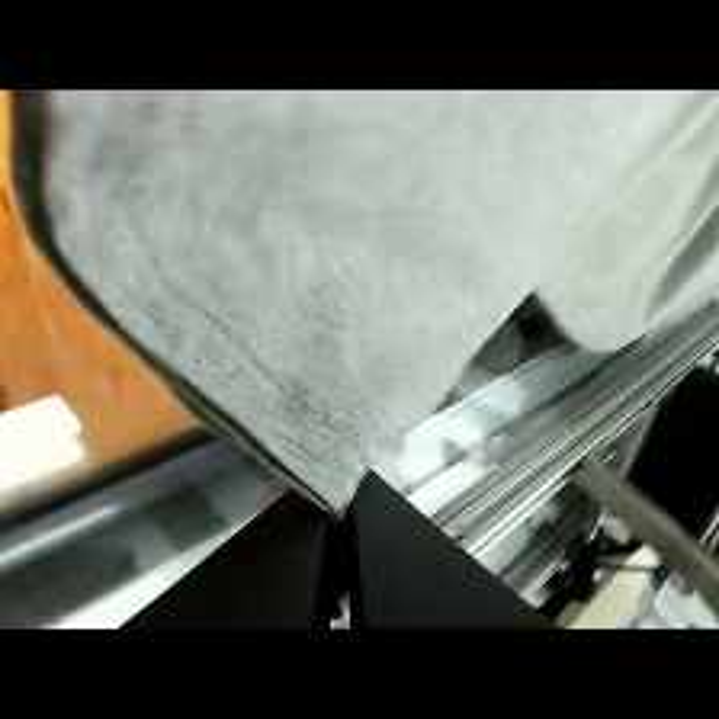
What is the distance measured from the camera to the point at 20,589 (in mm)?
189

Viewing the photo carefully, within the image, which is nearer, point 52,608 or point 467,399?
point 52,608

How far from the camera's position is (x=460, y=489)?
0.385m

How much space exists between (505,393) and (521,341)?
0.087ft

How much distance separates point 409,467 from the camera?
0.328 metres

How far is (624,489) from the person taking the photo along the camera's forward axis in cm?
48.8

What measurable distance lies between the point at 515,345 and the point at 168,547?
19.5 cm

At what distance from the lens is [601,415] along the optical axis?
0.500 meters

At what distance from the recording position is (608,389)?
1.596ft

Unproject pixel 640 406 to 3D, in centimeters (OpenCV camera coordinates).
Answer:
(21.5, 2.4, 54.3)

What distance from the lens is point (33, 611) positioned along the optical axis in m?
0.196

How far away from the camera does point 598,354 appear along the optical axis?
439mm

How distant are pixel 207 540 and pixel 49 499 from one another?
6.1cm

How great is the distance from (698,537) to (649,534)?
6.04 inches

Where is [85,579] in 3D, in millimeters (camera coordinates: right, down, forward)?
(-66, 55, 204)

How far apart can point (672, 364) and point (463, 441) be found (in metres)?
0.283

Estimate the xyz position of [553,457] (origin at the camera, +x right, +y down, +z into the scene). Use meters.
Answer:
(0.131, 0.051, 0.463)

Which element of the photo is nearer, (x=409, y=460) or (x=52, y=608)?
(x=52, y=608)

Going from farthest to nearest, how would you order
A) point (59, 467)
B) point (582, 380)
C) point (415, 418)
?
1. point (582, 380)
2. point (415, 418)
3. point (59, 467)

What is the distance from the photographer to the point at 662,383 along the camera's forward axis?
56.9 centimetres

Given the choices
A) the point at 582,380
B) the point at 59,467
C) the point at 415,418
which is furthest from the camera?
the point at 582,380

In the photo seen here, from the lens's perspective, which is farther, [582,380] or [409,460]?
[582,380]

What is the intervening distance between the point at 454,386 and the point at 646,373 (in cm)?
26.1
